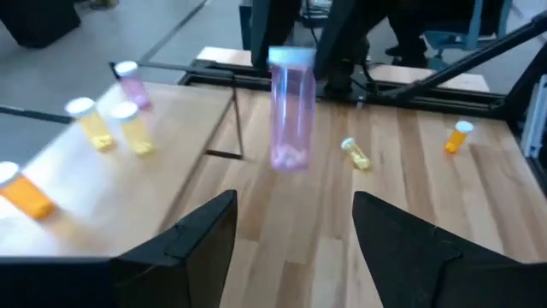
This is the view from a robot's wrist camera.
From the gripper's perspective, how far above or below its aim is the yellow bottle seen at (80, 108)?
Answer: 0.2 cm up.
I want to know the distance between the gripper fingertips and the pink bottle seen at (126, 68).
Answer: Roughly 34.6 cm.
Forward distance along the tool axis, fingertips to the yellow bottle seen at (80, 108)?
Answer: Roughly 20.5 cm.
what's the side-to-side gap from the fingers to the yellow bottle seen at (80, 108)
Answer: 22.5 cm left.
